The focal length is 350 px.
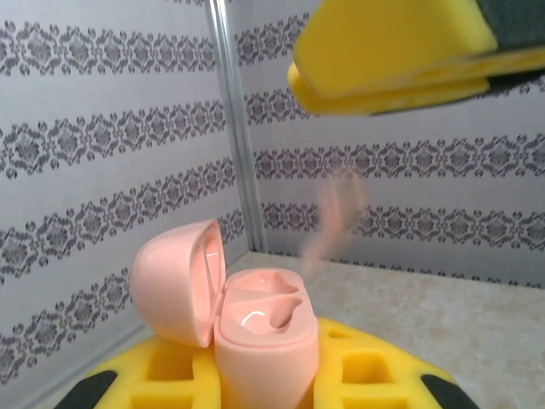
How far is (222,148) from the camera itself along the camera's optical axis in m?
0.832

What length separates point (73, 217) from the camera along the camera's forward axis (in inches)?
21.38

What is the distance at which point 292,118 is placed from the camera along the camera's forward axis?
0.778 metres

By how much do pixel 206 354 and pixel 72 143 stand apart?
57.4cm

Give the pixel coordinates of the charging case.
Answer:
(261, 335)

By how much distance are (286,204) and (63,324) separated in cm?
52.2

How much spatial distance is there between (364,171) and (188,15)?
0.493m

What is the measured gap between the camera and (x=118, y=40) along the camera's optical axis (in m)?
0.600

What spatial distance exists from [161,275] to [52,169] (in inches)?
21.80

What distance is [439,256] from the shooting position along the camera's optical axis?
699 mm

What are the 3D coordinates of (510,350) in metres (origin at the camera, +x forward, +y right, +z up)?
(0.448, 0.305, -0.188)

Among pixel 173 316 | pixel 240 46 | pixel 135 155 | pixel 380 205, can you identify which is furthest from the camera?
pixel 240 46

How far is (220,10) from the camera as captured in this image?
772 millimetres

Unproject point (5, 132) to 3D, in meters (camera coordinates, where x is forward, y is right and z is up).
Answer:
(0.465, -0.363, 0.099)

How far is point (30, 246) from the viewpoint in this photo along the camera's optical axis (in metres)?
0.492

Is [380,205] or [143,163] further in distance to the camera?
[380,205]

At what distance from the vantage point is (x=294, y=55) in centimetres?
8.6

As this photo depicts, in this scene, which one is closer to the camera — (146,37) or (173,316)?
(173,316)
